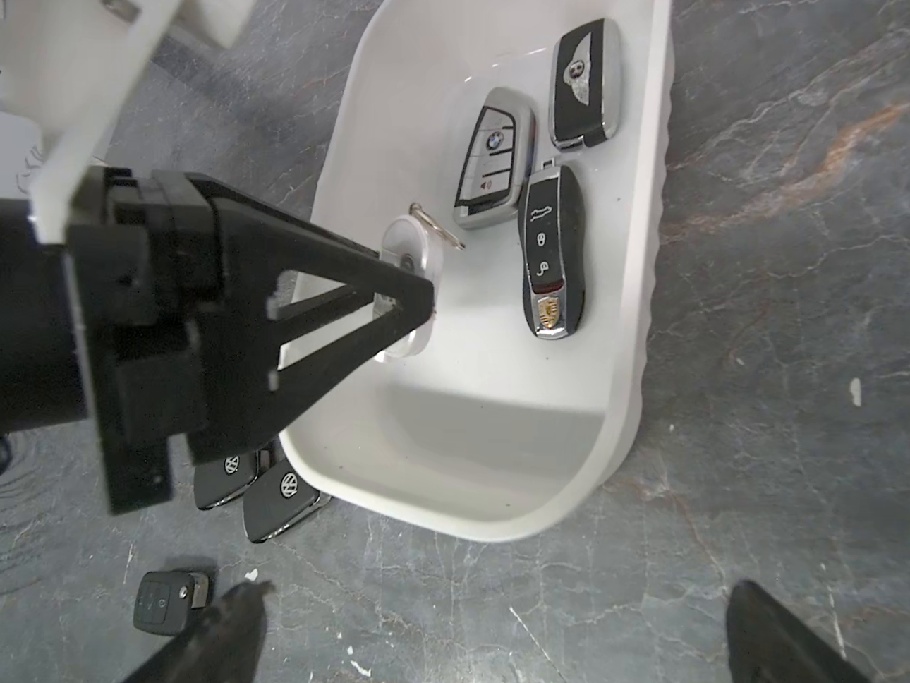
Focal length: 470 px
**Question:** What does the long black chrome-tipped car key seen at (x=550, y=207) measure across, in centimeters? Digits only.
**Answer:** 3

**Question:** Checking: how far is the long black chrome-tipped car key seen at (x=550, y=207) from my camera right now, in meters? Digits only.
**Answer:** 0.22

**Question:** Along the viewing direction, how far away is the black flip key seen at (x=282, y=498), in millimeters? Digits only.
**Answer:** 268

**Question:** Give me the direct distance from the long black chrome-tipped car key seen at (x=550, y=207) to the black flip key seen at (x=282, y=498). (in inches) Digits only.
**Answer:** 8

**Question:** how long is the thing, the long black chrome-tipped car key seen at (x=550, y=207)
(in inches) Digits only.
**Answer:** 3

